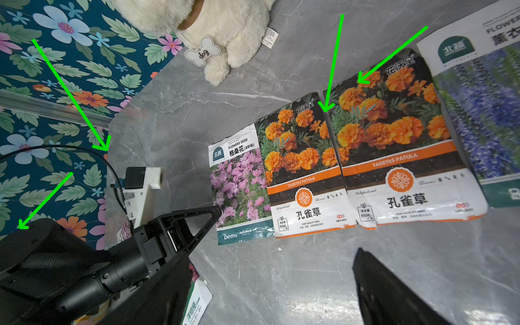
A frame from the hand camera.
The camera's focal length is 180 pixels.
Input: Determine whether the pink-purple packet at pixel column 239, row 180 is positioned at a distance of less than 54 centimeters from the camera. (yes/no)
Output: yes
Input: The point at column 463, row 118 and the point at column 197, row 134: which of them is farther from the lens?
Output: the point at column 197, row 134
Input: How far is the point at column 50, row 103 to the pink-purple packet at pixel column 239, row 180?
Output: roughly 74.5 centimeters
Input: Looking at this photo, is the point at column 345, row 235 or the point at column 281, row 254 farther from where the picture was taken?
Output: the point at column 281, row 254
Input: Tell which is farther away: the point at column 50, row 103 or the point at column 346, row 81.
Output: the point at column 50, row 103
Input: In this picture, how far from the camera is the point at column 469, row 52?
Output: roughly 17.8 centimeters
